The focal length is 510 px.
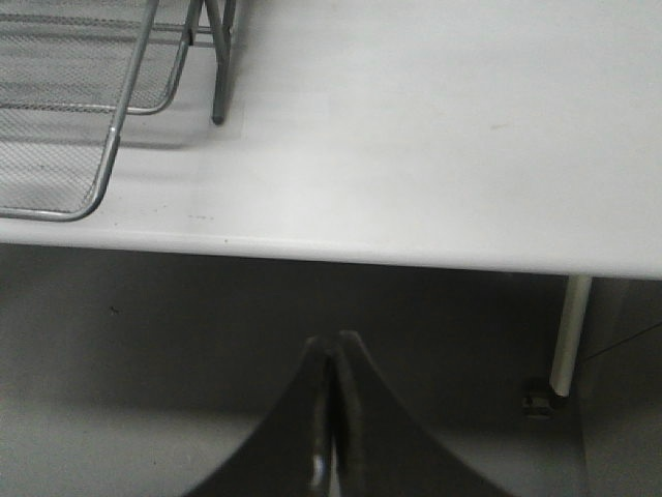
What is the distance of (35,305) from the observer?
1154mm

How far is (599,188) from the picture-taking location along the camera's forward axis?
417mm

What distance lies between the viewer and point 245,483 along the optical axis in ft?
0.204

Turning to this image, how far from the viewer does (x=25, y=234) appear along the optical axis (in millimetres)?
409

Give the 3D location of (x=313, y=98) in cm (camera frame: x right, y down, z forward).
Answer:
(-1.3, -12.4, 45.9)

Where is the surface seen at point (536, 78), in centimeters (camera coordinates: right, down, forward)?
(18.9, -14.3, 46.5)

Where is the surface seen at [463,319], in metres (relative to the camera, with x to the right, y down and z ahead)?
(0.296, 0.180, 1.111)

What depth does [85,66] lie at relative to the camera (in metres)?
0.470

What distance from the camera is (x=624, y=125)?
0.443 meters

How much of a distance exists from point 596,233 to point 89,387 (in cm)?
103.1

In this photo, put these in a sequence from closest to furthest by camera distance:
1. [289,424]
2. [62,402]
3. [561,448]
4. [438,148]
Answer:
1. [289,424]
2. [438,148]
3. [561,448]
4. [62,402]

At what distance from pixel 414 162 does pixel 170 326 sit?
850mm

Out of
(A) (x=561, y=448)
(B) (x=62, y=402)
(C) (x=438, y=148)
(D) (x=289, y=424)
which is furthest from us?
(B) (x=62, y=402)

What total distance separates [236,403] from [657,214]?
0.868 metres

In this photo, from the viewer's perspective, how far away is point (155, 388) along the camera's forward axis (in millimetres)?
1072

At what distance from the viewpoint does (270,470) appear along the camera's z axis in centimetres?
6.5

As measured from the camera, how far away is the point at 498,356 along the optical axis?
3.532 feet

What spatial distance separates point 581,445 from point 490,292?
13.35 inches

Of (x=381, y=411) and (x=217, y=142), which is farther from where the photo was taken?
(x=217, y=142)

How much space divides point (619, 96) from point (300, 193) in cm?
29.7

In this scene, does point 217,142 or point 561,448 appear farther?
point 561,448

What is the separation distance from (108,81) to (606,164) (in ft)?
1.437
